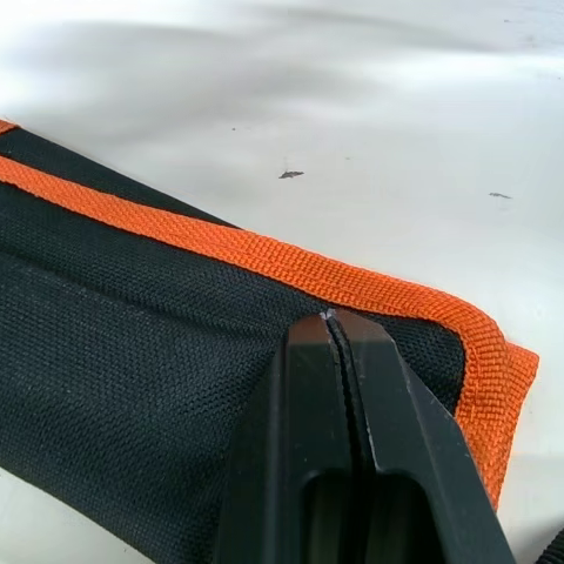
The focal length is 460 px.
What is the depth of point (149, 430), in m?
0.085
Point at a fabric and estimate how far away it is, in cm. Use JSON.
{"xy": [101, 323], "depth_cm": 10.0}
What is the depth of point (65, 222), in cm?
11.8
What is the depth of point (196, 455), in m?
0.083
